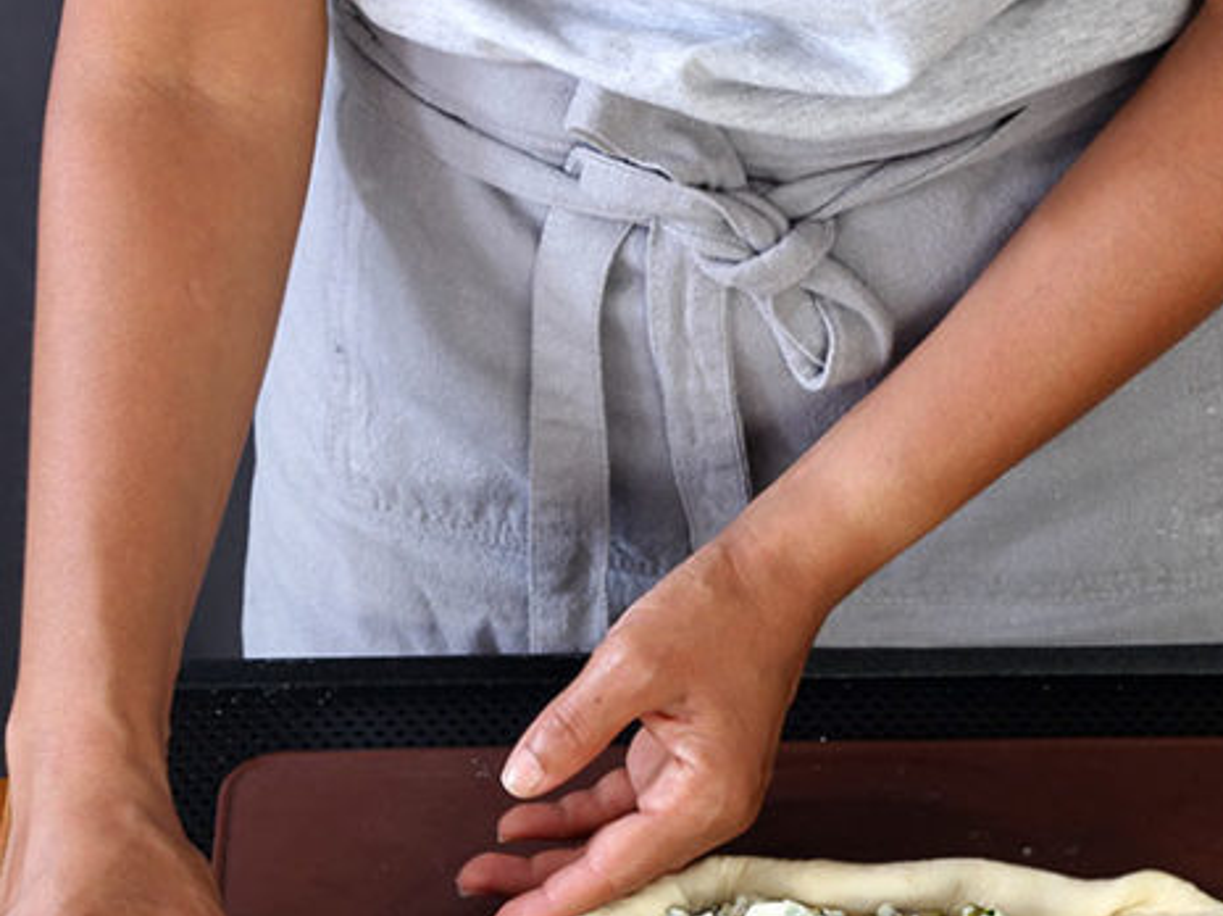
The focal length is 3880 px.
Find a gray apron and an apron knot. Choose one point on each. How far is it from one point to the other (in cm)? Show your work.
Gray apron: at (740, 327), depth: about 124.3 cm
Apron knot: at (750, 261), depth: about 121.1 cm
Gap in the image plane: about 1.7 cm
Depth gap = 124.3 - 121.1 = 3.2 cm
Distance = sqrt(gap in the image plane^2 + depth gap^2) = sqrt(1.7^2 + 3.2^2) = 3.6 cm
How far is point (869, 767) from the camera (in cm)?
125.8
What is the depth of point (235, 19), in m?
1.20
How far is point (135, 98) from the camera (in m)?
1.20
